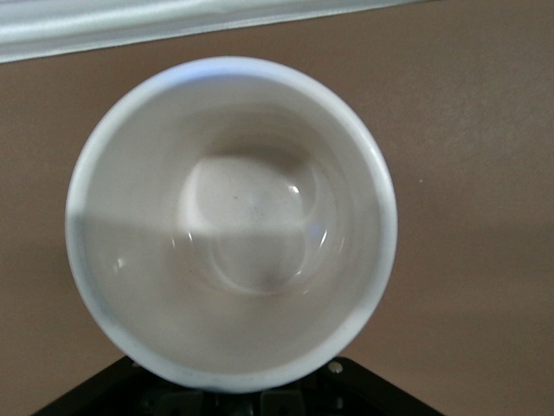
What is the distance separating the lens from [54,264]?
232 millimetres

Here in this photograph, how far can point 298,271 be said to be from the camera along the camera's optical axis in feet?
0.568

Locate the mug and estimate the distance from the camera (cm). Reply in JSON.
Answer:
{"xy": [232, 221], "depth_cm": 17.4}

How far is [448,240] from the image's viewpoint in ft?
0.680

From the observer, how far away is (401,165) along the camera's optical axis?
8.19 inches

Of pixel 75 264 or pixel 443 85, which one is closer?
pixel 75 264

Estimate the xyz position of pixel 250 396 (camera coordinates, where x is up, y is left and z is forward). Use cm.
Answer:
(-5.5, 0.8, 9.8)

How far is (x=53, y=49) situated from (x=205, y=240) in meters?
0.173

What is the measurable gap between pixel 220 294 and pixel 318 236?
2.18 inches

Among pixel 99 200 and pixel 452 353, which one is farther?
pixel 452 353

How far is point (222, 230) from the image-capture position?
0.569ft

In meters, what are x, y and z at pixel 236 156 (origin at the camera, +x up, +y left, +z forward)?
(0.026, 0.021, 0.166)

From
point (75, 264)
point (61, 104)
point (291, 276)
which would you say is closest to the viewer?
point (75, 264)

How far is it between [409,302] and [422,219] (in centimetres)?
5.3

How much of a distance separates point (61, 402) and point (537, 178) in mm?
253

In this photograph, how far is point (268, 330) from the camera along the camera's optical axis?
4.89 inches

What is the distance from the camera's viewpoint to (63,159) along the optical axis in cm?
22.8

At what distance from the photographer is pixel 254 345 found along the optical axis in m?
0.112
